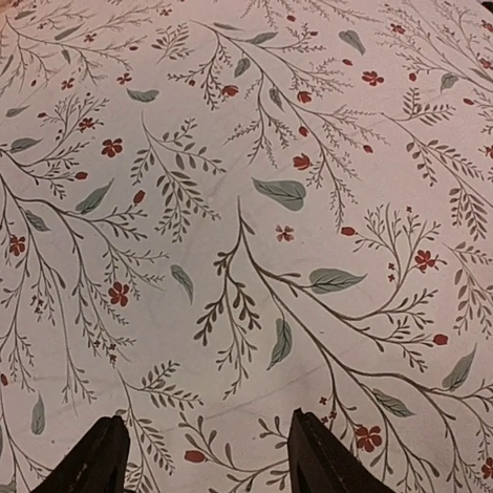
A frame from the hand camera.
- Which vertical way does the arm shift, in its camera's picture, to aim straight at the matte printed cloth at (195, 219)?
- Up
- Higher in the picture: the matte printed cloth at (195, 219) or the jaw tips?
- The matte printed cloth at (195, 219)
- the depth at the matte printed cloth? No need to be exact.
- 21 centimeters
